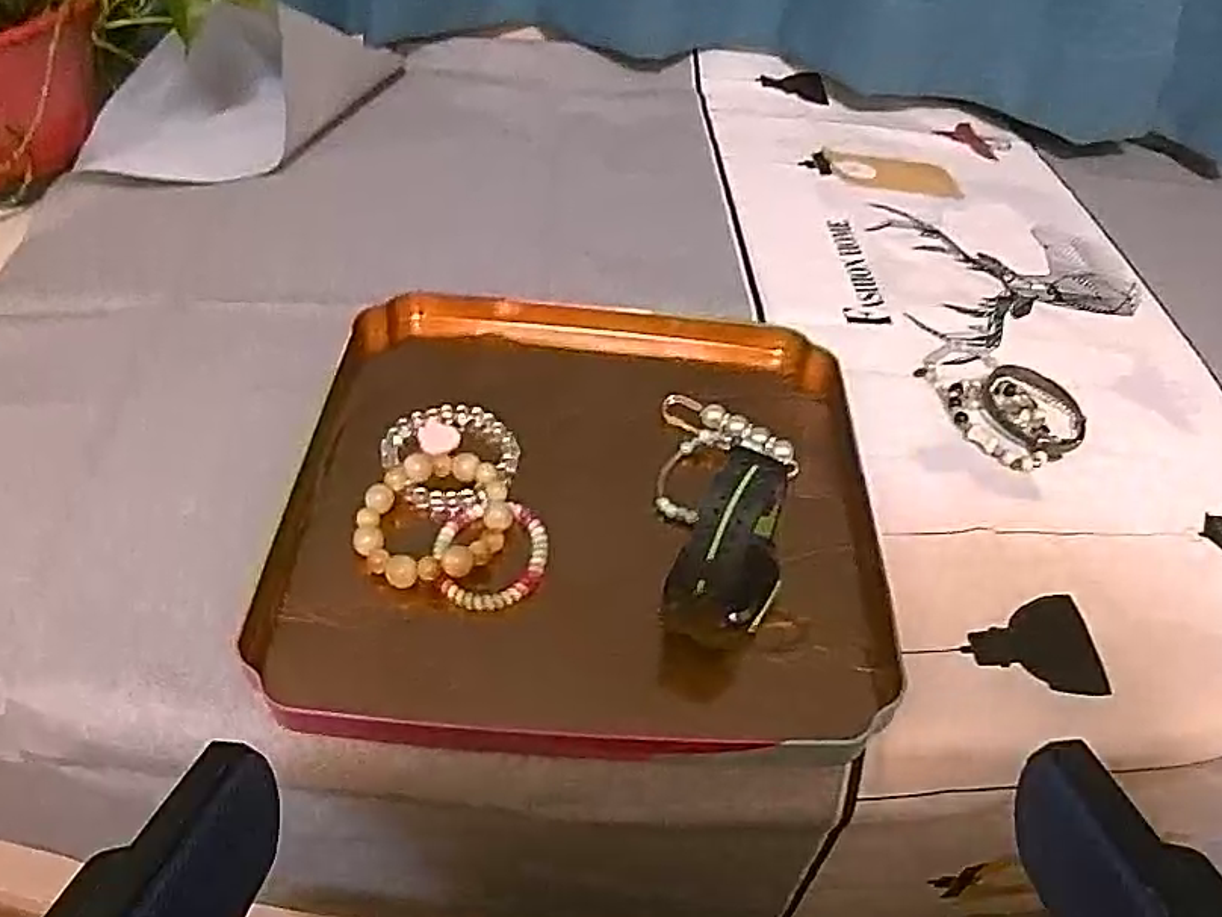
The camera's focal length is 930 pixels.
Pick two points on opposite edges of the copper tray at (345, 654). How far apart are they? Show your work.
True span ≈ 25.9 cm
Edges: (284, 508), (880, 554)
Span in pixels = √((880 − 284)² + (554 − 508)²) = 598 px
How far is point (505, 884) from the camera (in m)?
0.381
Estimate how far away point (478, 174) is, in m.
0.624
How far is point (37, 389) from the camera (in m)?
0.431
